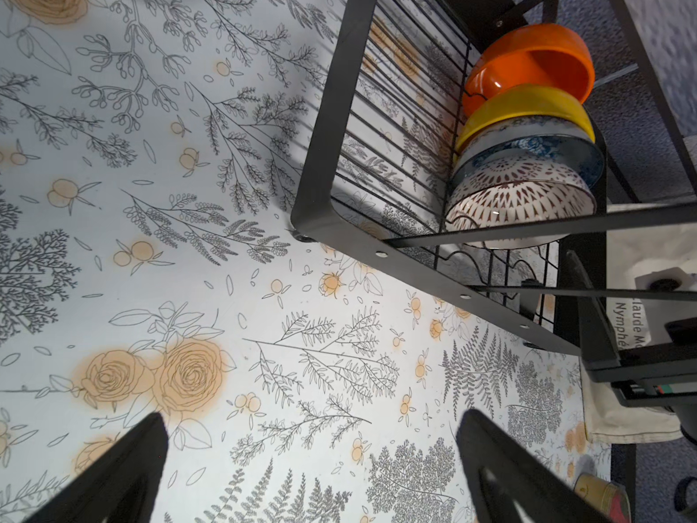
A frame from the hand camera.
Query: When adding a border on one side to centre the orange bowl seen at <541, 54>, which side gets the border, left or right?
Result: Right
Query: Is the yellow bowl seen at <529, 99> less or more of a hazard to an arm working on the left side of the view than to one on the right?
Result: Less
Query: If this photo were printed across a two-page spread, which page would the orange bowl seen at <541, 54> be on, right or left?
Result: Right
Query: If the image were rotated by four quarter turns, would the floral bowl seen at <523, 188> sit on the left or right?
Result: Right
